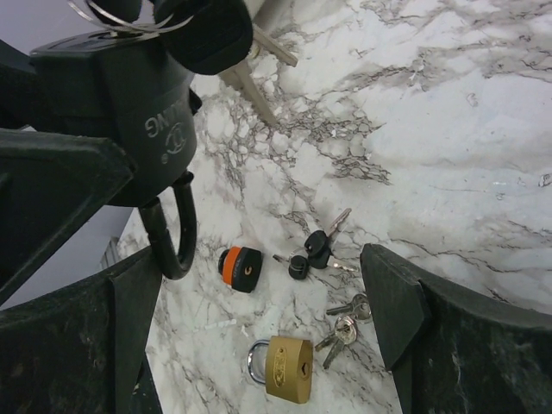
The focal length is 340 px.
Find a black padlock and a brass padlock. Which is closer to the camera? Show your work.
Black padlock: pixel (114, 86), depth: about 8.8 cm
Brass padlock: pixel (288, 364), depth: about 27.4 cm
Compare the depths: 8.8 < 27.4
Closer to the camera: black padlock
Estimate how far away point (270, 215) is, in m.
0.377
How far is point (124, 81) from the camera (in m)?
0.092
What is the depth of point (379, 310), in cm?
12.4
